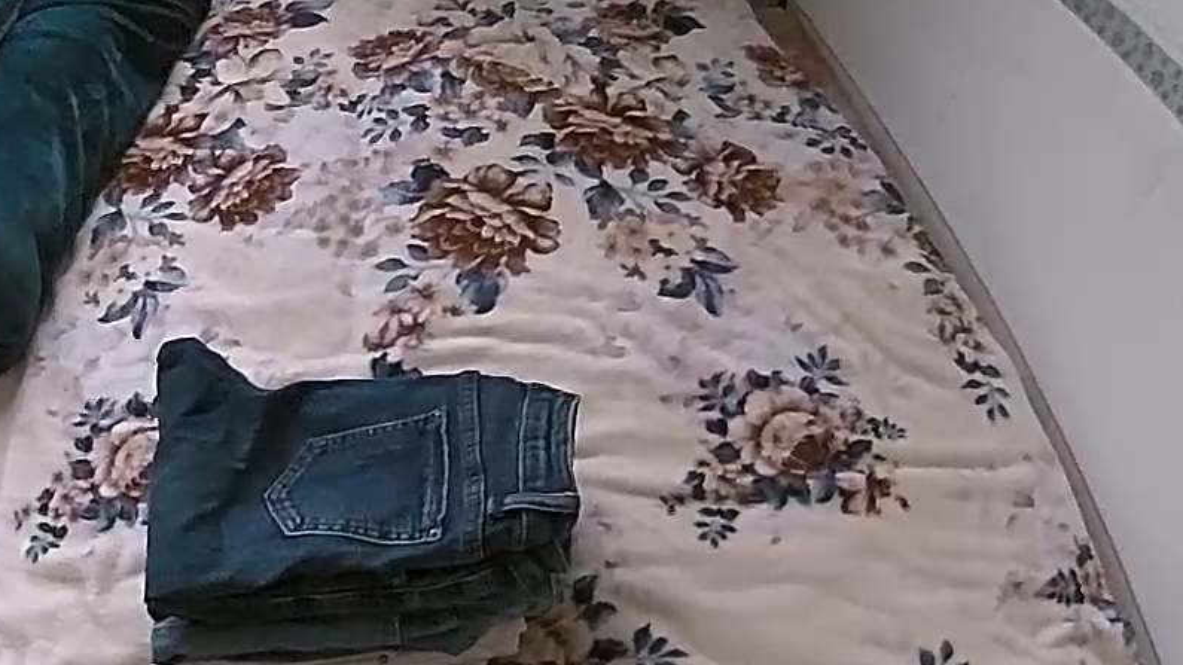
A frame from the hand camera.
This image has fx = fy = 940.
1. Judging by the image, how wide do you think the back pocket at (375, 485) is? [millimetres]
Close to 107 millimetres.
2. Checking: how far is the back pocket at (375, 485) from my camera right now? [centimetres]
56.6 centimetres or so.
